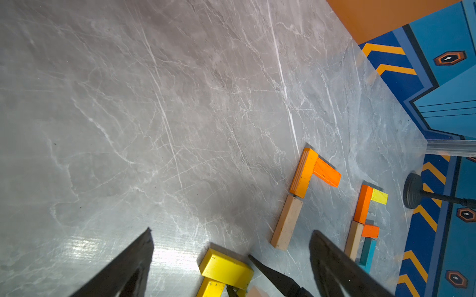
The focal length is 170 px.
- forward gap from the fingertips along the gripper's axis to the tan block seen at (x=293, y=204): 16 centimeters.
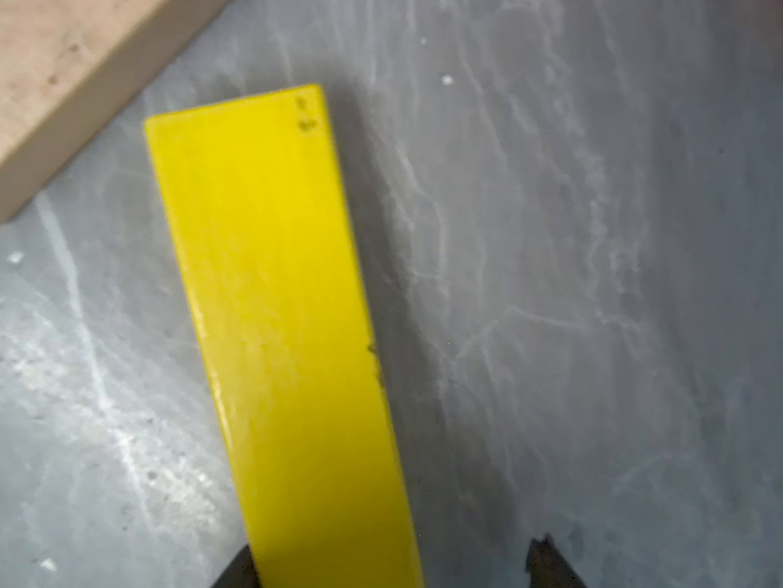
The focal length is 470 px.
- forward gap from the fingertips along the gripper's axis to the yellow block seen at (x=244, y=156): 2 centimeters.
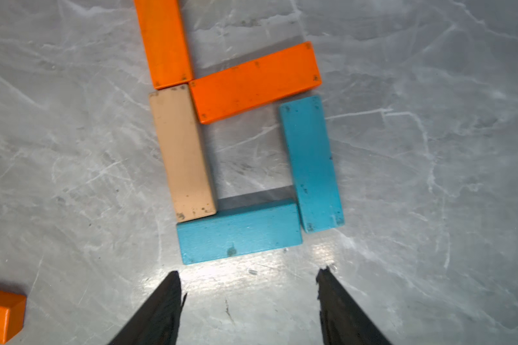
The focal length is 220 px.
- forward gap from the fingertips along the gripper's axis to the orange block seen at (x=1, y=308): 4 centimeters.
